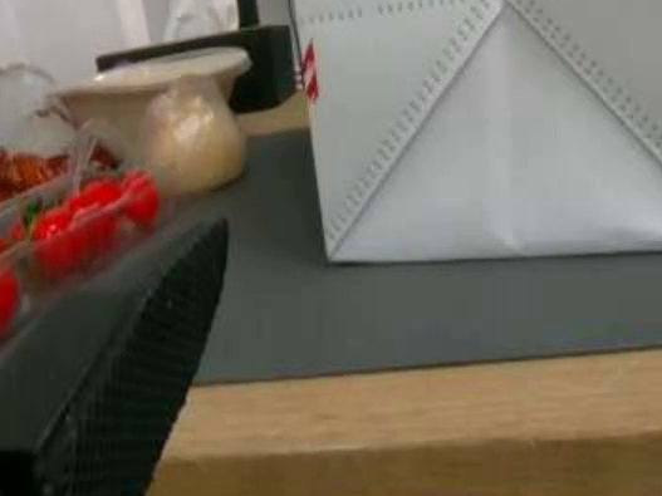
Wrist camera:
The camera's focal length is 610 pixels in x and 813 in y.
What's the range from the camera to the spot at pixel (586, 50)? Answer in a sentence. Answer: The distance from the camera to the spot at pixel (586, 50) is 24.3 centimeters.
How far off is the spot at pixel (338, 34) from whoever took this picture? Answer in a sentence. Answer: Measured from the camera, the spot at pixel (338, 34) is 28.2 centimeters away.
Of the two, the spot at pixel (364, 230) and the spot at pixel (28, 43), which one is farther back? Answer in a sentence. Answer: From the camera's viewpoint, the farther of the spot at pixel (364, 230) and the spot at pixel (28, 43) is the spot at pixel (28, 43).
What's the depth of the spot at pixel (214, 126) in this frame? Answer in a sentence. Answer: The camera is separated from the spot at pixel (214, 126) by 47.3 centimeters.
